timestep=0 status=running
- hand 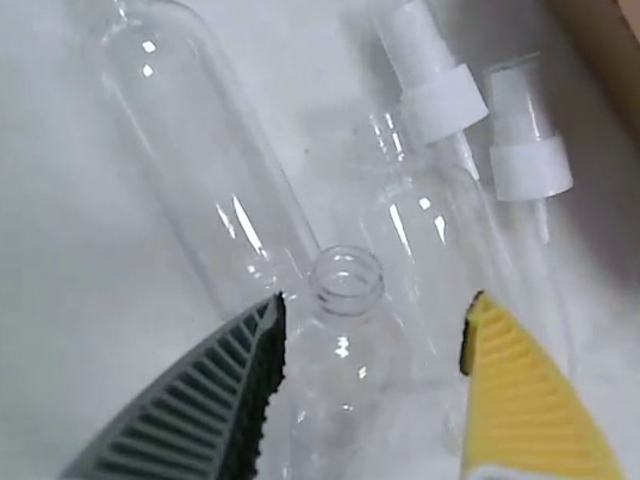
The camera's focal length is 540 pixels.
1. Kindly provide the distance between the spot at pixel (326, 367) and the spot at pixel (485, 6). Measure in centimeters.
14.1
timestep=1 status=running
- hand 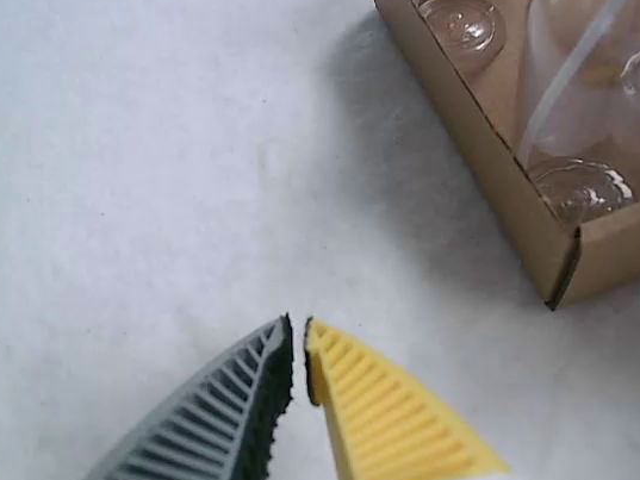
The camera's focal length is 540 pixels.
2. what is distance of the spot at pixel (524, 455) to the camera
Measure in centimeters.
15.8
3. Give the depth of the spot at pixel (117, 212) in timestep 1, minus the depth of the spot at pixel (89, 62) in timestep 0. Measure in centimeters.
3.5
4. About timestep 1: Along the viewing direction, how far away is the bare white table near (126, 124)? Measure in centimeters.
24.2
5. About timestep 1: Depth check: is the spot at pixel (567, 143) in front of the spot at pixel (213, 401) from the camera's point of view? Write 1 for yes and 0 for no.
0
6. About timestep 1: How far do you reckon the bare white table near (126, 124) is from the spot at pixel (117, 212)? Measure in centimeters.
4.5
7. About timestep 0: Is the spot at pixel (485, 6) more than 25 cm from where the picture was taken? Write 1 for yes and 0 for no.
0
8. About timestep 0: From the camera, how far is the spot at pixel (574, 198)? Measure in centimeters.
18.6
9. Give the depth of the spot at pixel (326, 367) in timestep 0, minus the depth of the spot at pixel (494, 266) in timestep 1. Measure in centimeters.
2.9
